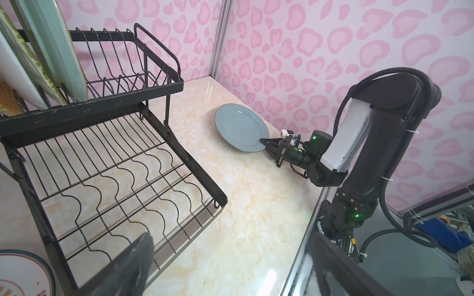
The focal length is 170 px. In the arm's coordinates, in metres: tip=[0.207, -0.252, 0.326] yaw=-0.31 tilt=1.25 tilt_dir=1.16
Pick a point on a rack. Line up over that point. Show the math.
Rack: pixel (106, 173)
Where the gripper would land: below the image
Error right in the image ≈ -0.223 m
Error up in the image ≈ 0.216 m
Image right, in the arm's axes = (cos(yaw), sin(yaw)) = (cos(-0.31), sin(-0.31)) = (0.952, -0.305)
Image up, in the arm's axes = (-sin(yaw), cos(yaw)) = (0.305, 0.952)
Move = error right × image right + error up × image up = -0.223 × (0.952, -0.305) + 0.216 × (0.305, 0.952) = (-0.146, 0.274) m
Goal = tip + move = (0.207, -0.252) + (-0.146, 0.274) = (0.061, 0.022) m
Length of the move = √((-0.146)² + 0.274²) = 0.310 m
Already lined up (within 0.02 m)? 0.310 ≥ 0.02, so no
